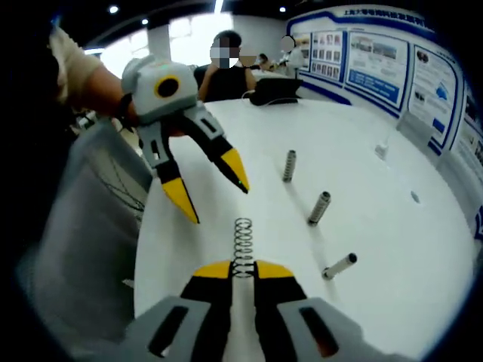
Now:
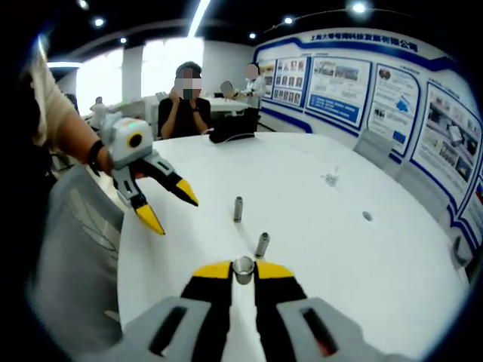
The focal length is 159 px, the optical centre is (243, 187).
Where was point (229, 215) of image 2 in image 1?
[277, 173]
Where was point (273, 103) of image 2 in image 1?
[311, 77]
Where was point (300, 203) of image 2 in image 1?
[352, 170]
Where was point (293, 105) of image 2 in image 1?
[332, 80]
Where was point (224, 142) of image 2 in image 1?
[266, 105]
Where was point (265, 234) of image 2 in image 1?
[325, 194]
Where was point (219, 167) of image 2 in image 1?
[264, 127]
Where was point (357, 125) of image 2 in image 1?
[397, 106]
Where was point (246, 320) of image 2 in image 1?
hidden
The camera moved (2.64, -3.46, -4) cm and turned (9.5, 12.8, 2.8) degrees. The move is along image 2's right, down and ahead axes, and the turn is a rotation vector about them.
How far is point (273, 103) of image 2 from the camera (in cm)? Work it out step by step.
Match in image 1: (311, 77)
Lens distortion: too large to triangulate
Estimated depth ~ 338.7 cm
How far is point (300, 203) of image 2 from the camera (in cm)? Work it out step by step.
Match in image 1: (352, 170)
Lens distortion: too large to triangulate
Estimated depth ~ 37.9 cm
